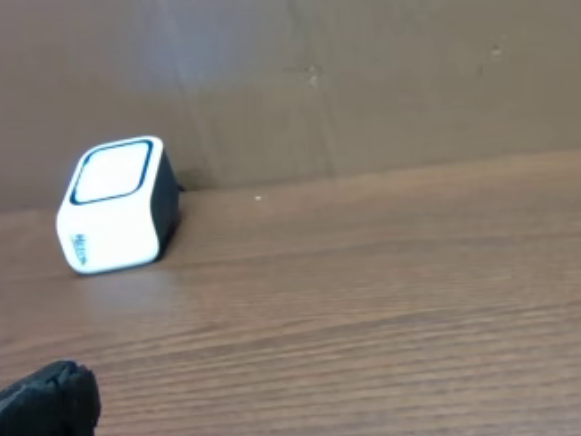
distance camera to point (x=142, y=267) - 57.9 cm.
direct distance point (x=142, y=267)–point (x=301, y=93) - 23.8 cm.
distant one of point (x=185, y=192), point (x=151, y=186) - Point (x=185, y=192).
